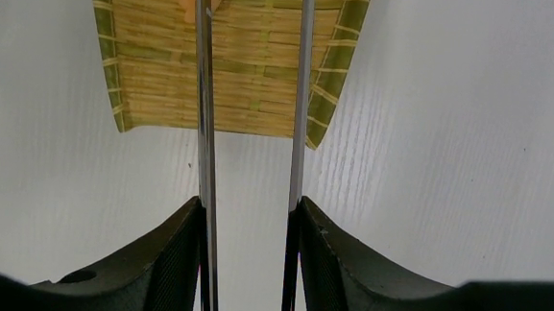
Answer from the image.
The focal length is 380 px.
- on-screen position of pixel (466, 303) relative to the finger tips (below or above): Below.
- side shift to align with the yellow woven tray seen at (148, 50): 63 millimeters to the left.
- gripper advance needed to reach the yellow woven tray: 113 millimeters.
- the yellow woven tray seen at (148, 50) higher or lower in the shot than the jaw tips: Higher.
